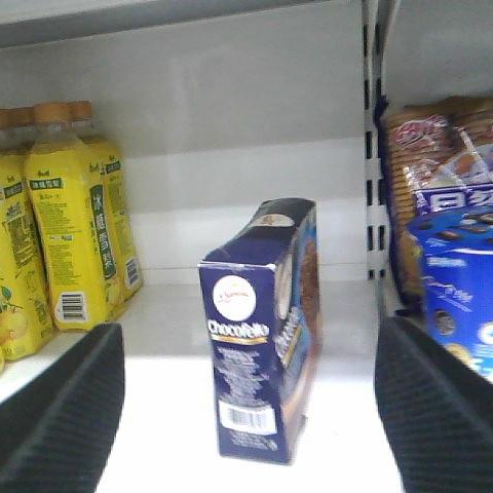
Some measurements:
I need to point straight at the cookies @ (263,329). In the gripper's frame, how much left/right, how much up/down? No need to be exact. Go 1 centimeter right and 7 centimeters down.
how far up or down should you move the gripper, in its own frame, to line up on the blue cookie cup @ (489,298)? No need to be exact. Move the gripper 7 centimeters down.
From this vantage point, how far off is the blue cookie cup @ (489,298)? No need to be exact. Depth: 29 centimeters.
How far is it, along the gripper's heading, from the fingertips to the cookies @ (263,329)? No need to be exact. 12 centimeters.
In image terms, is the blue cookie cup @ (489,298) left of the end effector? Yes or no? No.
